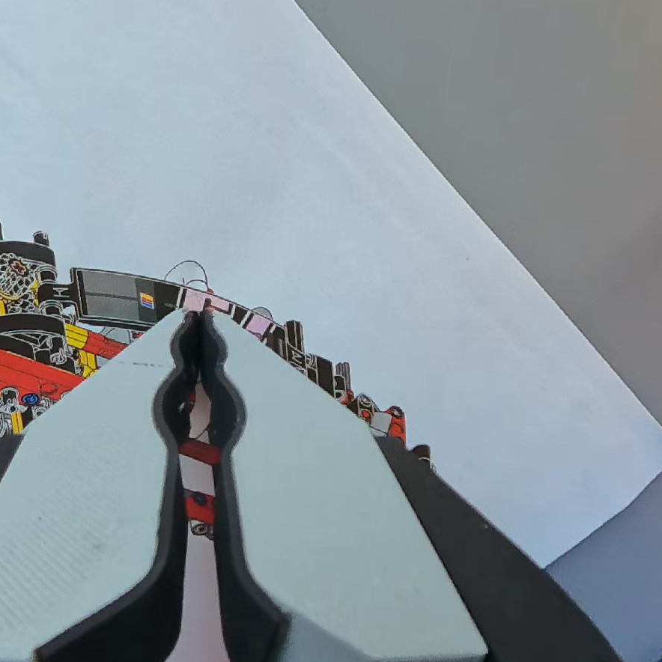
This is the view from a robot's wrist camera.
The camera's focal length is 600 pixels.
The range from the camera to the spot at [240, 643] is 3 in.
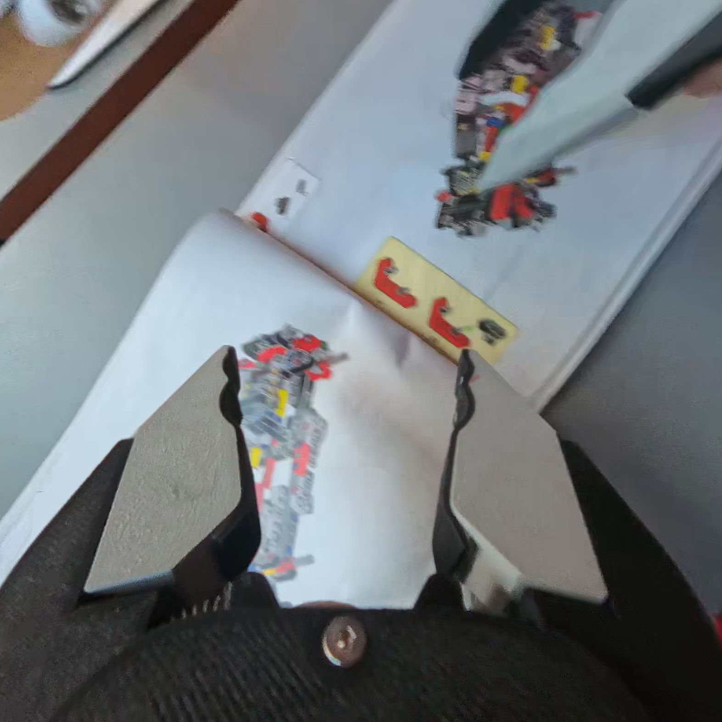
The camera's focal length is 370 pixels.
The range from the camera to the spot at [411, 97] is 8 in.
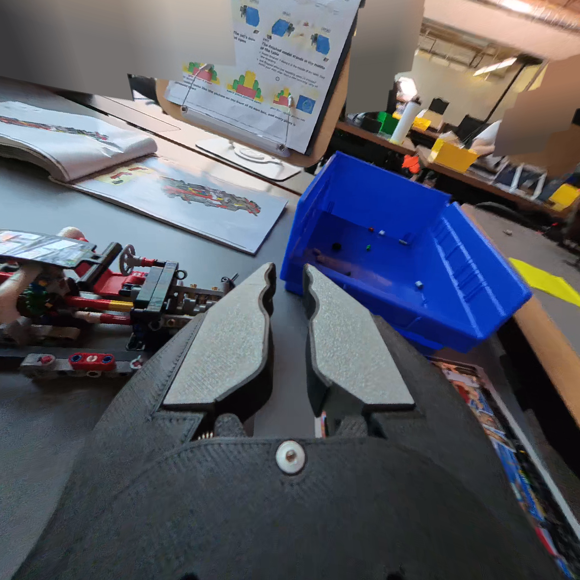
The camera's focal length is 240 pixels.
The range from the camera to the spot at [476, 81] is 184 in.
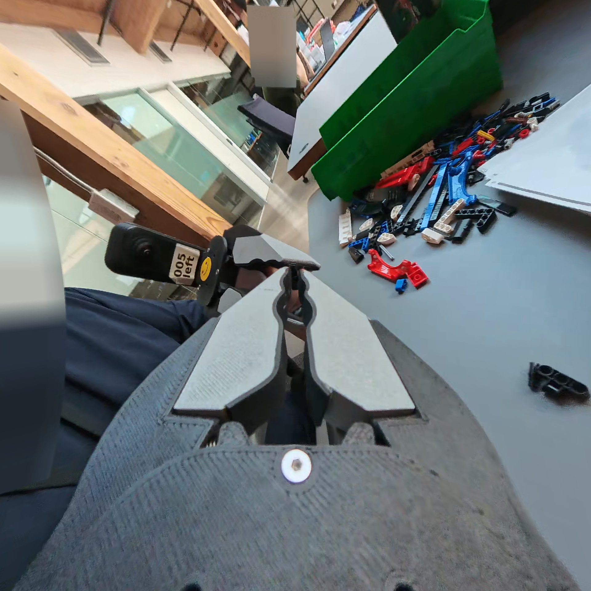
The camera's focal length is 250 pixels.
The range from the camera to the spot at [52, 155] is 28 in.
